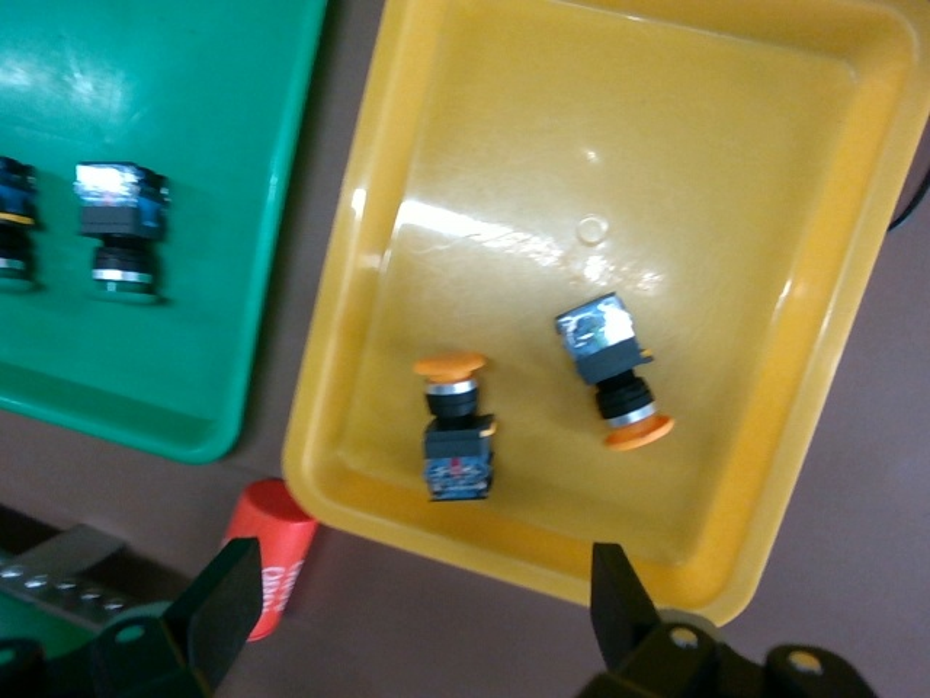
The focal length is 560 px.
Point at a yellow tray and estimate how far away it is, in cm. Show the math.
Pixel: (699, 160)
Edges: (340, 203), (851, 324)
Span in pixels = √((851 − 340)² + (324 − 203)²) = 525 px
Actual span ≈ 26.2 cm
Distance from the camera = focal length × actual span ÷ span in pixels = 560 × 26.2 ÷ 525 = 27.9 cm
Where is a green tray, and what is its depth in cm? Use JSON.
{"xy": [182, 87], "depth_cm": 32.8}
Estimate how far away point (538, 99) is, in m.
0.30
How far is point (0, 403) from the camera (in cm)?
33.8
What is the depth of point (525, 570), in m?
0.31
